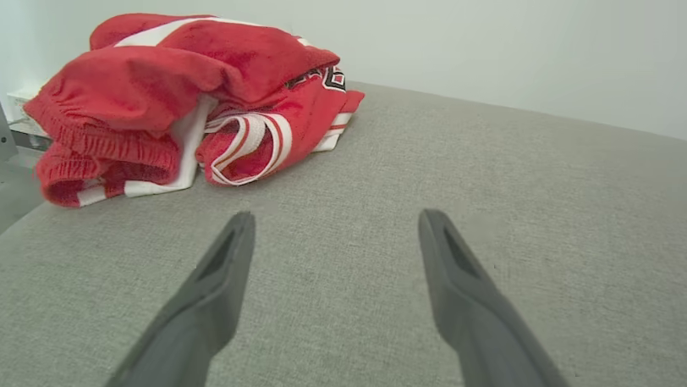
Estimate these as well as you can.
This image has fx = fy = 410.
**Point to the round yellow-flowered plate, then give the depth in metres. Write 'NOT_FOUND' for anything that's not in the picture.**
NOT_FOUND

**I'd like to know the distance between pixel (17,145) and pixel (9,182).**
0.095 m

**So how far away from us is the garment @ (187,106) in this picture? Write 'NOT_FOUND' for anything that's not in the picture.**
0.287 m

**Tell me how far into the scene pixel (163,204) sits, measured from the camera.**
0.293 m

